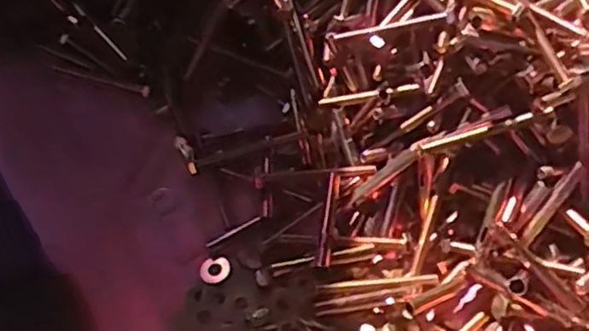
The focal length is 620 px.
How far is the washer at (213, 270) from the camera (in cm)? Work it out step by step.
Edges: (199, 270), (231, 270)
Physical span ~ 2.5 cm
Span in pixels = 231 - 199 = 32 px
Depth = focal length * physical span / span in pixels = 620 * 2.5 / 32 = 48.4 cm
